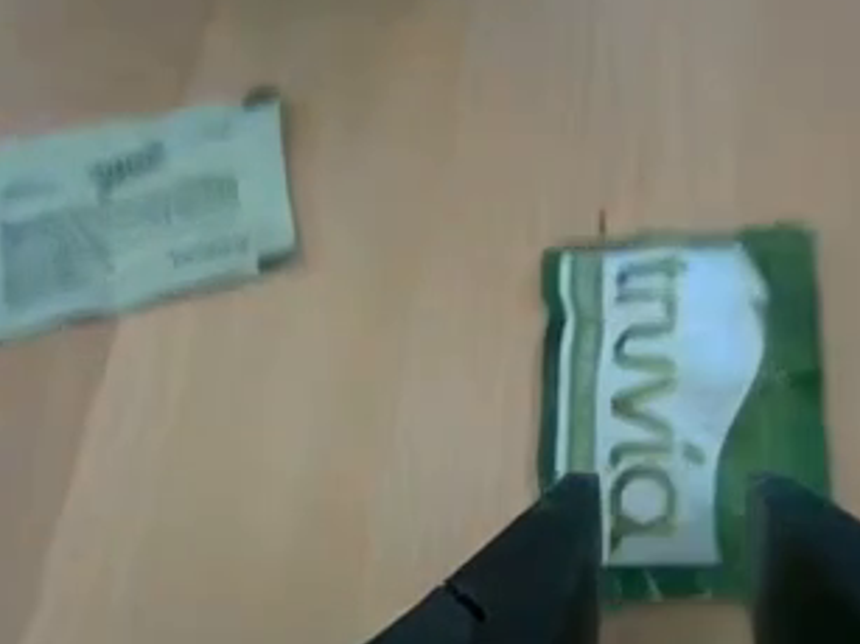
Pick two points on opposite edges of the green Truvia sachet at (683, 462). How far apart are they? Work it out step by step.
Real span ~ 5.1 cm
Endpoints: (668, 236), (692, 597)
Span in the image = sqrt((692 - 668)**2 + (597 - 236)**2) = 362 px
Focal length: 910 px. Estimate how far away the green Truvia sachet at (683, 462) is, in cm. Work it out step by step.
Depth = focal length * real span / span in the image = 910 * 5.1 / 362 = 12.8 cm
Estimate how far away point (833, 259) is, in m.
0.129
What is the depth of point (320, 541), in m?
0.123
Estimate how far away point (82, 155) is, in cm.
15.1
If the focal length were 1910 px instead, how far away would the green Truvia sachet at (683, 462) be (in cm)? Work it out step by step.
Depth = focal length * real span / span in the image = 1910 * 5.1 / 362 = 26.9 cm
